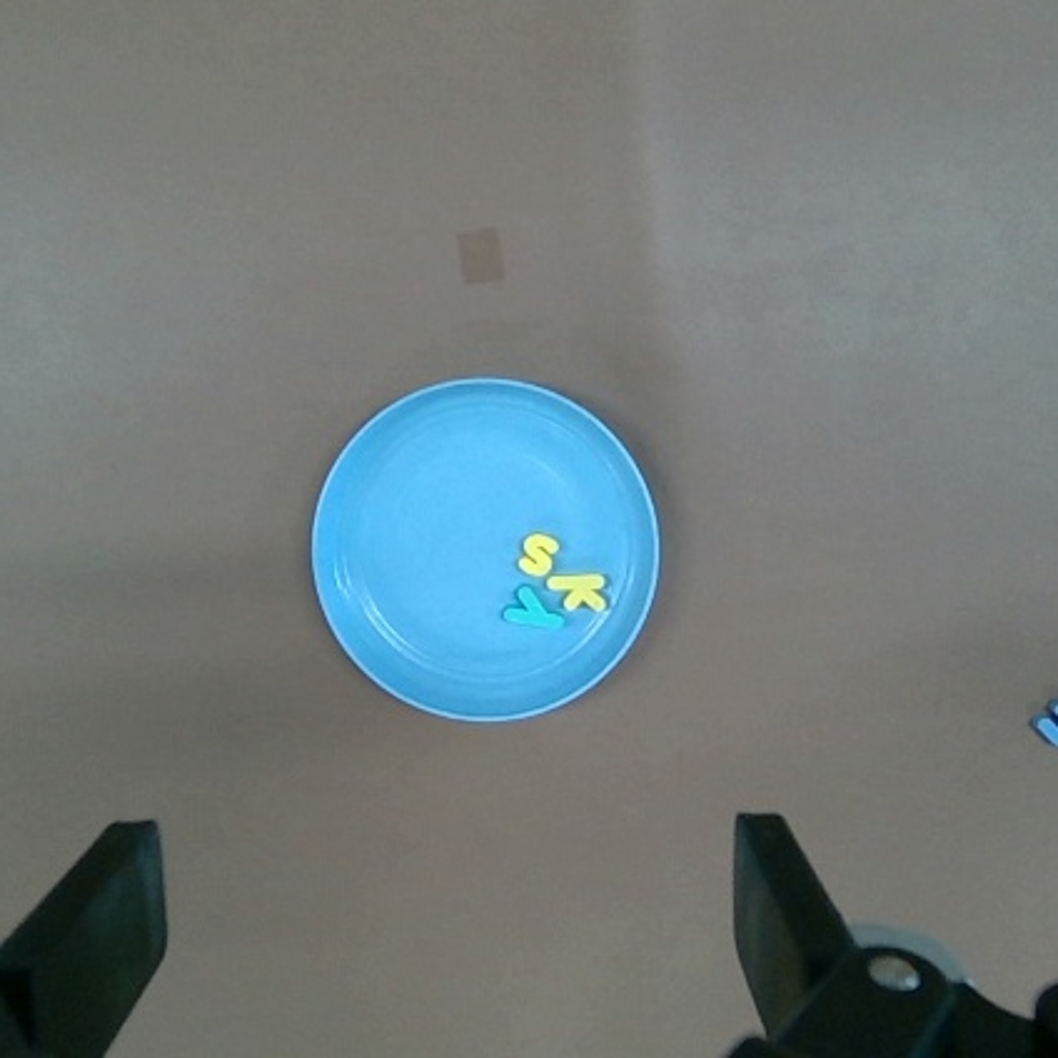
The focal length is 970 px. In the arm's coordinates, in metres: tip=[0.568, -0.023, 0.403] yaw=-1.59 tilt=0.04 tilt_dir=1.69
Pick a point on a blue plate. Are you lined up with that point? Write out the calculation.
Blue plate: pixel (432, 610)
Where the gripper would land: (527, 511)
Gap right in the picture ≈ -0.056 m
Gap up in the picture ≈ -0.057 m
Picture right, in the arm's axes = (cos(yaw), sin(yaw)) = (cos(-1.59), sin(-1.59)) = (-0.019, -1.000)
Picture up, in the arm's axes = (-sin(yaw), cos(yaw)) = (1.000, -0.019)
Move = gap right × picture right + gap up × picture up = -0.056 × (-0.019, -1.000) + (-0.057) × (1.000, -0.019) = (-0.056, 0.057) m
Target = tip + move = (0.568, -0.023) + (-0.056, 0.057) = (0.512, 0.034) m
Distance to move = √((-0.056)² + 0.057²) = 0.080 m
Lined up (within 0.02 m)? 0.080 ≥ 0.02, so no
